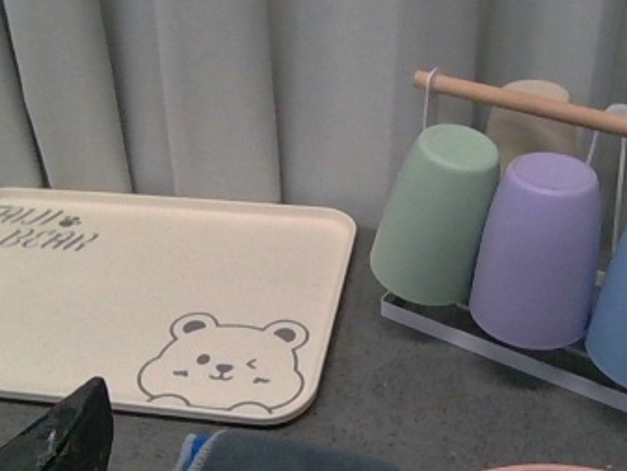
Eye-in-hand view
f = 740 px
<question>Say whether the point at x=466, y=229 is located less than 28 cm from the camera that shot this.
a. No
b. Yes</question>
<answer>a. No</answer>
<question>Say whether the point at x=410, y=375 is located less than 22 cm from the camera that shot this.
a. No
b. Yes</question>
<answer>a. No</answer>
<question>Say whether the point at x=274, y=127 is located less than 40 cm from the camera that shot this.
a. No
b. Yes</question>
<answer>a. No</answer>
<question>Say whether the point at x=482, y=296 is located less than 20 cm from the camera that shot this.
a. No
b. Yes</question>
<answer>a. No</answer>
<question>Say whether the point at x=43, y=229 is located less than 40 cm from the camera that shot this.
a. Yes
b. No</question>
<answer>b. No</answer>
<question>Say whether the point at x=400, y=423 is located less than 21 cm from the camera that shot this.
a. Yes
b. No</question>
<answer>b. No</answer>
